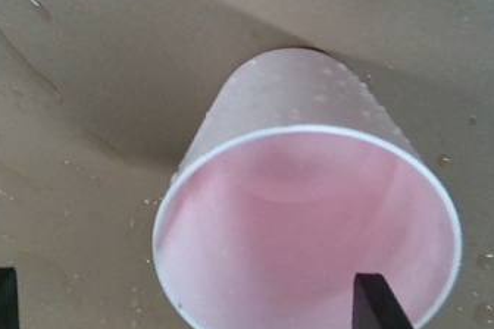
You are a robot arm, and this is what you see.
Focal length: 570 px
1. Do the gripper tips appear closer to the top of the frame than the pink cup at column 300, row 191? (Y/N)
N
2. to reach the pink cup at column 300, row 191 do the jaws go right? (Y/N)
Y
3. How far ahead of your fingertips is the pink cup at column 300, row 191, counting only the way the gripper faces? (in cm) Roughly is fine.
6
